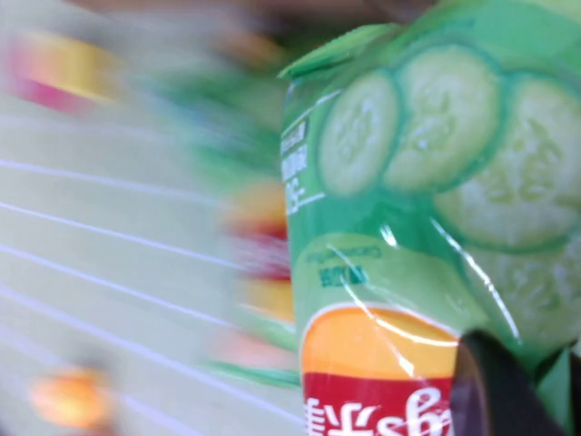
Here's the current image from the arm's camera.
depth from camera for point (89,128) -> about 484 millimetres
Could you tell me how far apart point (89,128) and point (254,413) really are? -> about 285 millimetres
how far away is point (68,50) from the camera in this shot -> about 466 millimetres
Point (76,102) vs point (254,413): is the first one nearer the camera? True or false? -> false
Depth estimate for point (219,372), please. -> about 384 millimetres
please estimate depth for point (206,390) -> about 389 millimetres
